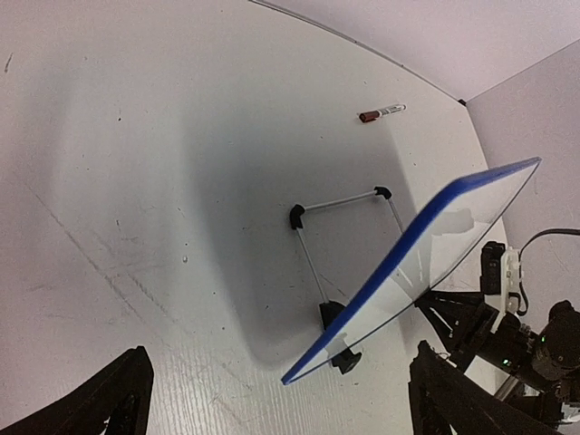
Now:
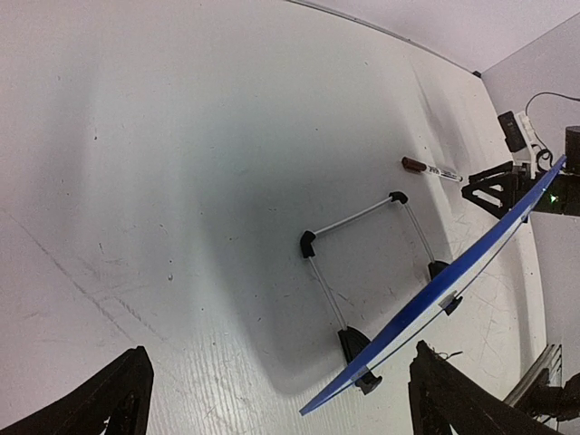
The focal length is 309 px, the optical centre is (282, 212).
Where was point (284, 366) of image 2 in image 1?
[287, 355]
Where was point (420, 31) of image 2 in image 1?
[412, 58]
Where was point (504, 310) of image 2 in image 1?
hidden
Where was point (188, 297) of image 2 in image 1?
[200, 280]
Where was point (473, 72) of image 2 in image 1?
[458, 100]
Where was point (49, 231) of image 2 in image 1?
[65, 204]
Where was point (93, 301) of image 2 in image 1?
[106, 277]
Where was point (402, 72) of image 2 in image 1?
[396, 94]
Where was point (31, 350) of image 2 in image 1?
[33, 325]
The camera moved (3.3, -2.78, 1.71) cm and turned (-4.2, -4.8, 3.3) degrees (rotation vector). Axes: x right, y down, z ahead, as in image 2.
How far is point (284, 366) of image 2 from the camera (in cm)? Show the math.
Match in image 1: (287, 355)
Lens distortion: too large to triangulate
Depth by eye ≈ 25.5 cm
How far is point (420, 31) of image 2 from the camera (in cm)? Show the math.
Match in image 1: (412, 58)
Lens distortion: too large to triangulate
Depth by eye ≈ 52.1 cm
